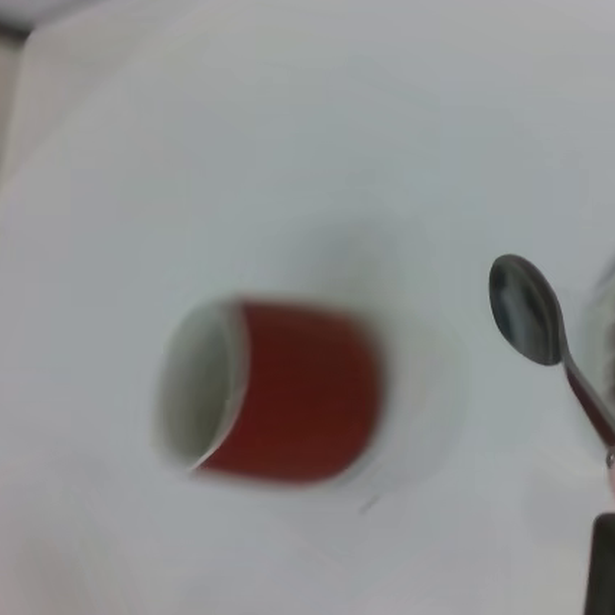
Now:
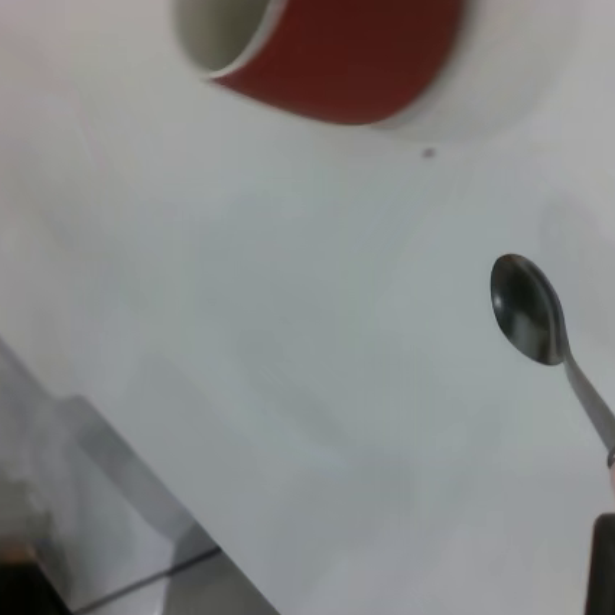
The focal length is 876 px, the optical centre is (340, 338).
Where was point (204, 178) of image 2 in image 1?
[193, 530]
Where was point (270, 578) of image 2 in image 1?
out of view
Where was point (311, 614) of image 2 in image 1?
out of view
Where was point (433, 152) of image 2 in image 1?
[379, 498]
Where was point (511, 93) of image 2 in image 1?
[430, 448]
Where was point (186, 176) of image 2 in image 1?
[178, 530]
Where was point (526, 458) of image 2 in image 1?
out of view
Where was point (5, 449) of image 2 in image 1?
out of view
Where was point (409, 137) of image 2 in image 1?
[357, 486]
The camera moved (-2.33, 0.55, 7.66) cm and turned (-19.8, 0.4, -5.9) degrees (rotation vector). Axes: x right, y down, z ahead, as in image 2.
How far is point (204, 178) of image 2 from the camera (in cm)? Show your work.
Same point in image 1: (193, 530)
Lens distortion: small
With the camera's turn undone = (193, 530) rotated by (19.8, -0.4, 5.9) degrees = (185, 208)
Parallax in y = 208 - 178 = 30 px
Pixels from centre = 208 - 338 = -130 px
Depth = (focal length * move down - pixels from centre * move ahead) / parallax = (876 * 0.55 - (-130) * 7.66) / 30 = (481.8 - (-995.8)) / 30 = 1477.6 / 30 = 49.3 cm
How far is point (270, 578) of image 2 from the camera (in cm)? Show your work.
Same point in image 1: out of view, so can't triangulate
Depth ≈ 45.8 cm
